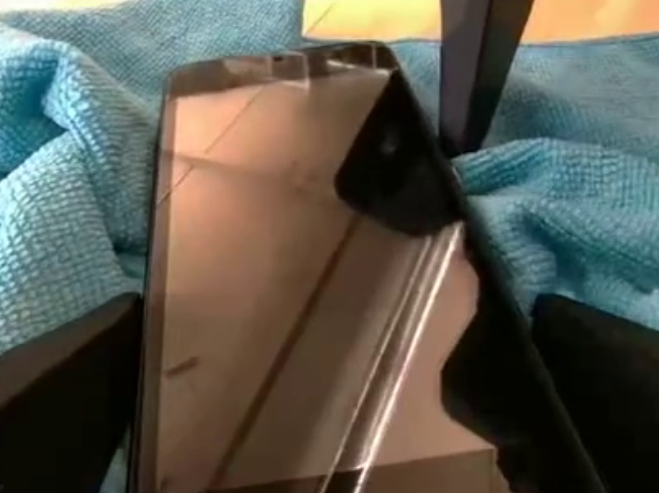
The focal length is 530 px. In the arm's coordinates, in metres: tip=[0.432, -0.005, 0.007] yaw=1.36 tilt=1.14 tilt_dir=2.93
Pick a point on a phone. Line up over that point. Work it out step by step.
Phone: at (292, 267)
Spot straight below the gripper: (345, 317)
Offset right in the picture ≈ -0.011 m
Offset up in the picture ≈ 0.007 m
Picture right, in the arm's axes = (cos(yaw), sin(yaw)) = (cos(1.36), sin(1.36)) = (0.209, 0.978)
Picture up, in the arm's axes = (-sin(yaw), cos(yaw)) = (-0.978, 0.209)
Move = offset right × picture right + offset up × picture up = -0.011 × (0.209, 0.978) + 0.007 × (-0.978, 0.209) = (-0.009, -0.009) m
Target = tip + move = (0.432, -0.005) + (-0.009, -0.009) = (0.423, -0.014) m
Length of the move = √((-0.009)² + (-0.009)²) = 0.013 m
Already lined up (within 0.02 m)? 0.013 < 0.02, so yes
